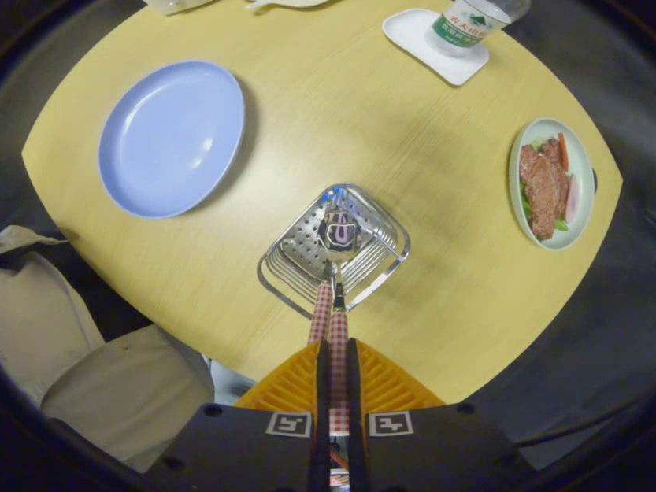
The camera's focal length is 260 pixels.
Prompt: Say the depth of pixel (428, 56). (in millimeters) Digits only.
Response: 220

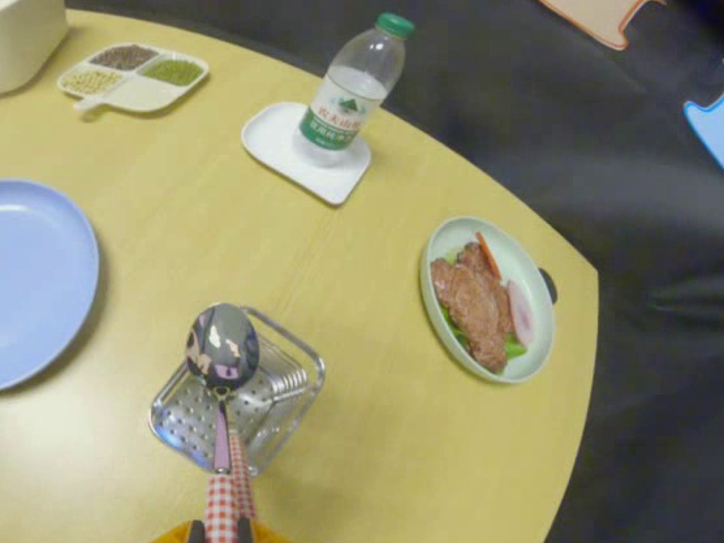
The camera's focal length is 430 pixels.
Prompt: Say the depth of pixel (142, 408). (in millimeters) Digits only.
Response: 283

